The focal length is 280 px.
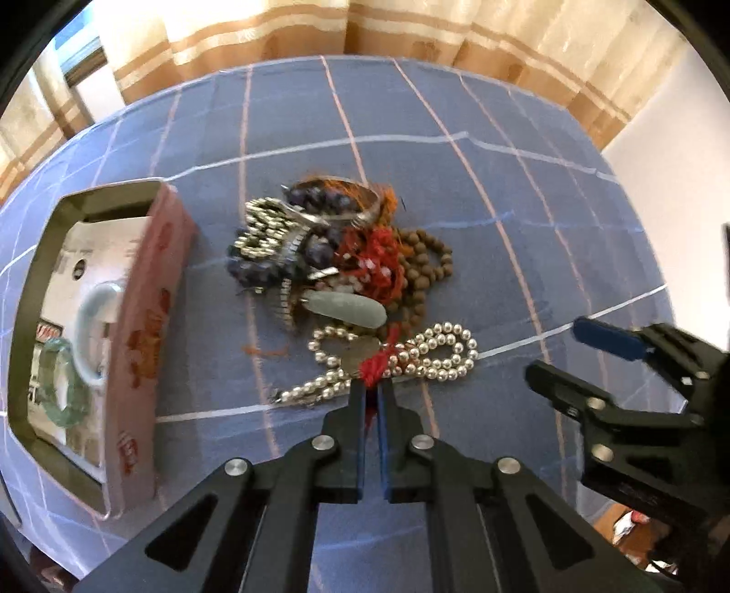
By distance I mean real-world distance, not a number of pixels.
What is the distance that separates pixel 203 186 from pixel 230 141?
0.053 meters

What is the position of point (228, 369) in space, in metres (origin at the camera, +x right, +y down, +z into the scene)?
(-0.078, 0.031, 0.140)

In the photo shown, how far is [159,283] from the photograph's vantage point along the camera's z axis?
0.128 metres

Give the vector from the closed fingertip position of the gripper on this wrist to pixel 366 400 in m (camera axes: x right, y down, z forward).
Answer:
(0.000, 0.001, -0.017)

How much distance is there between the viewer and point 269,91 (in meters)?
0.207

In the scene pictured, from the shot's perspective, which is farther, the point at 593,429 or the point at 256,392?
the point at 256,392

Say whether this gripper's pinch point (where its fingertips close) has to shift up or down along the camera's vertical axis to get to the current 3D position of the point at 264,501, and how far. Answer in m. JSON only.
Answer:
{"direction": "down", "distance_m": 0.020}

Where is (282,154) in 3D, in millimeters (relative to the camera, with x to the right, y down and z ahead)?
(-67, -124, 186)

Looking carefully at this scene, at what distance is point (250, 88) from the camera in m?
0.206

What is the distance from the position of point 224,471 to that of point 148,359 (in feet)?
0.344

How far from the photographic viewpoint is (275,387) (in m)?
0.142

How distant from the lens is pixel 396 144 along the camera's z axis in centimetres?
20.2

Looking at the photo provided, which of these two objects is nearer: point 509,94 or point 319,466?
point 319,466

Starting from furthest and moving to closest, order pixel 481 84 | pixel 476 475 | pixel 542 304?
1. pixel 481 84
2. pixel 542 304
3. pixel 476 475

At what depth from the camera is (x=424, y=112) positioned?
0.221 m

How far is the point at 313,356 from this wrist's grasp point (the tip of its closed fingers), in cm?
3.7

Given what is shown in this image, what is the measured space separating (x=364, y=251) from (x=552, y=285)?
0.154m

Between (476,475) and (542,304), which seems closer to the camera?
(476,475)

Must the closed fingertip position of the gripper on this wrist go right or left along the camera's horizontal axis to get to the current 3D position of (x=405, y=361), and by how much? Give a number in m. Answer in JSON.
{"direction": "right", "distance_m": 0.021}

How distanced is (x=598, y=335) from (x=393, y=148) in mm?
207

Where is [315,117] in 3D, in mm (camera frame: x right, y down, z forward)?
(-46, -174, 202)

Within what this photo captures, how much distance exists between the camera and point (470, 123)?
0.230m

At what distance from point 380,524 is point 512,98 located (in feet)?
1.640

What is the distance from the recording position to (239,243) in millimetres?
140

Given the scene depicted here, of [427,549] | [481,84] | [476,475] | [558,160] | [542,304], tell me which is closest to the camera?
[476,475]

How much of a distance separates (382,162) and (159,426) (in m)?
0.239

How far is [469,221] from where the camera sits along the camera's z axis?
0.617 feet
